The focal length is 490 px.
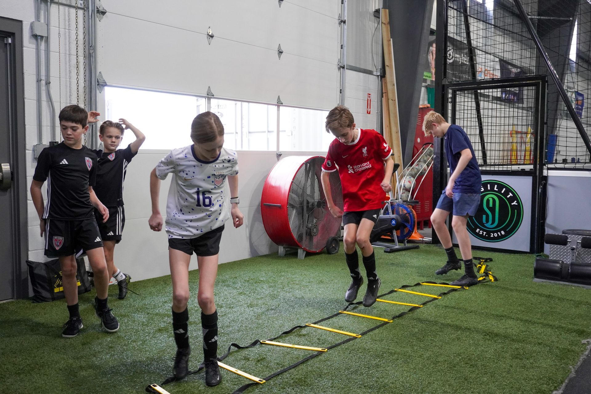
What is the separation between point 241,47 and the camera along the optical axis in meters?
6.00

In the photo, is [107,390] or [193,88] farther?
[193,88]

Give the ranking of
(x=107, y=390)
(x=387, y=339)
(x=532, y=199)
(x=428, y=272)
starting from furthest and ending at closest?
(x=532, y=199) > (x=428, y=272) > (x=387, y=339) > (x=107, y=390)

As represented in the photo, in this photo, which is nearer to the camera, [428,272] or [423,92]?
[428,272]

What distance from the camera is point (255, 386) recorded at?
2.56m

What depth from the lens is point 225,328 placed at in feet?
11.6

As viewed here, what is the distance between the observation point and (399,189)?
7.31 metres

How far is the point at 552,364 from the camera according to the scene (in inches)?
110

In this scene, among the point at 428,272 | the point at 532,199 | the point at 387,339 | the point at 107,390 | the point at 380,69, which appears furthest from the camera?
the point at 380,69

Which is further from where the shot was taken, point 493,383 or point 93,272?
point 93,272

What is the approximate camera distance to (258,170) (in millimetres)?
6344

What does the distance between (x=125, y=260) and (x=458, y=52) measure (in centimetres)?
816

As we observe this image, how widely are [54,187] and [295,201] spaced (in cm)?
309

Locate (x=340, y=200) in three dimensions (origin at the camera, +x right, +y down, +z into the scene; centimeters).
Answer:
(59, 5, 642)

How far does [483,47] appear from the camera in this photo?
453 inches

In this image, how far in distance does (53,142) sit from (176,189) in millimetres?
1991

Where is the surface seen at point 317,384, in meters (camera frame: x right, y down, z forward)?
(0.12, 0.99, 2.58)

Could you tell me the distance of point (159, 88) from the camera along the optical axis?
16.9 feet

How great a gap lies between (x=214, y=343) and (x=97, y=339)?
3.86ft

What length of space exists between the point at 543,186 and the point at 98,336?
548cm

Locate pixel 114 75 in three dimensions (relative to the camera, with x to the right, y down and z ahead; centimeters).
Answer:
(-175, -117, 474)

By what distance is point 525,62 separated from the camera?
1205 cm

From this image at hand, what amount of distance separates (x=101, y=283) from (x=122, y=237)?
152 centimetres
